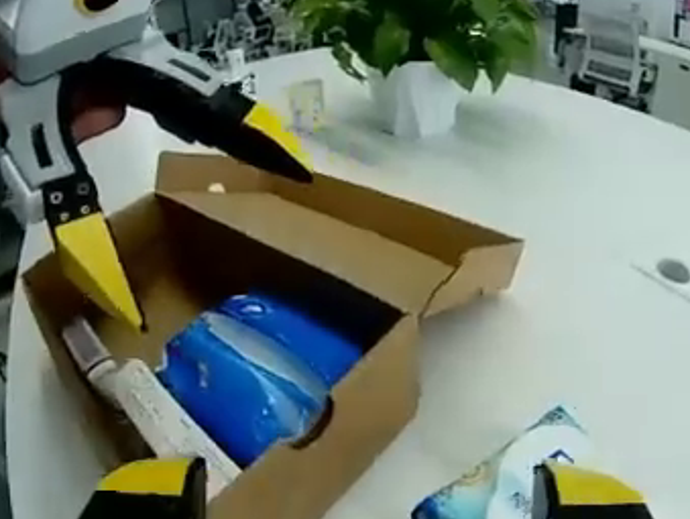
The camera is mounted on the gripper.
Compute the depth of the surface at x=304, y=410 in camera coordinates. ~20.7 centimetres
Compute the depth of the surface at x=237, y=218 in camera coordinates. ~33.3 centimetres
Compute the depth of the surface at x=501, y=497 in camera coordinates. ~15.0 centimetres
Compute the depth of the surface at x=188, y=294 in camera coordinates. ~38.5 centimetres
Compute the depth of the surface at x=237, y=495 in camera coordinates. ~14.2 centimetres
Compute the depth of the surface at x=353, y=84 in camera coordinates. ~104.1 centimetres
